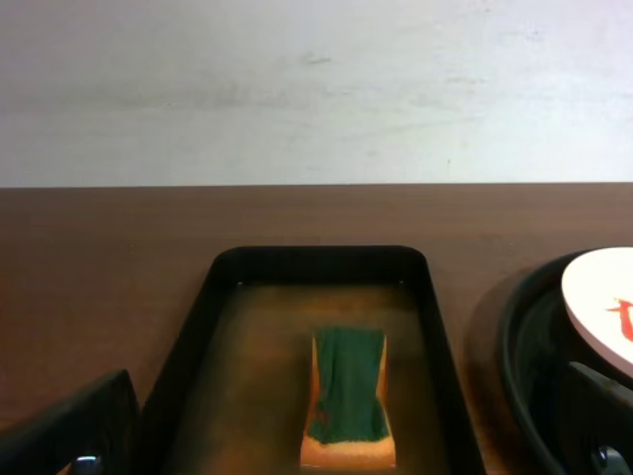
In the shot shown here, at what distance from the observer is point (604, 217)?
1.687 ft

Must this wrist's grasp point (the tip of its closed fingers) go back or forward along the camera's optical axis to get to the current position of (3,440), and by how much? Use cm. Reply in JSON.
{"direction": "back", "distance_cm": 2.7}

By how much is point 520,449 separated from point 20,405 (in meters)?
0.34

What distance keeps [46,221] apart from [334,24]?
0.45 meters

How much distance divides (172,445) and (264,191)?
1.315 feet

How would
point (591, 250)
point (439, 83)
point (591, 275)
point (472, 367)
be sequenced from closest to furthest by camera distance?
point (472, 367), point (591, 275), point (591, 250), point (439, 83)

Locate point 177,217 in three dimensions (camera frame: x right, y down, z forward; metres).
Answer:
(-0.177, -0.026, 0.563)

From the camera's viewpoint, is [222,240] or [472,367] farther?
[222,240]

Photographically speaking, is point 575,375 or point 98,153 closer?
point 575,375

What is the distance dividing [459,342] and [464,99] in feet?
1.23

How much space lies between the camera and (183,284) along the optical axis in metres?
0.43

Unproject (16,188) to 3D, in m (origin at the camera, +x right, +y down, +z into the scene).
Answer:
(-0.452, -0.075, 0.679)

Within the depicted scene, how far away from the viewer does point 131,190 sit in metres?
0.65

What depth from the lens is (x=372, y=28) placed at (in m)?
0.55

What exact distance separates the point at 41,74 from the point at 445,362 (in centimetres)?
63.9

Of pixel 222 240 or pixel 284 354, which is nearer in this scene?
pixel 284 354

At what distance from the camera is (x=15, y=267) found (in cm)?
47.4

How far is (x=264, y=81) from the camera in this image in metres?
0.59

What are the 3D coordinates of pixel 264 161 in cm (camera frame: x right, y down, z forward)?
(-7.5, -11.2, 64.1)

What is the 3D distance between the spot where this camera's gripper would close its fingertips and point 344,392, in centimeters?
17.4

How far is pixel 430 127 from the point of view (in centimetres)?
59.8

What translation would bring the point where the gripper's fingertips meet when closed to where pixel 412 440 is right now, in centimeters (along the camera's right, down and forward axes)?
(5.4, 9.4, 17.0)

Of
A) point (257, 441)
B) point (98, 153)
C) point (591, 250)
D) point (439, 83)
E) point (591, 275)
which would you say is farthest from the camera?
point (98, 153)

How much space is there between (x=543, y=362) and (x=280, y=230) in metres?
0.32

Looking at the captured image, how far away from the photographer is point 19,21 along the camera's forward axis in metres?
0.58

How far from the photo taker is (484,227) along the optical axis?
1.648 feet

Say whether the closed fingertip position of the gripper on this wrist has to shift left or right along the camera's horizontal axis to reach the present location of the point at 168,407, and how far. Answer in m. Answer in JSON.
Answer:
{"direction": "left", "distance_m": 0.099}
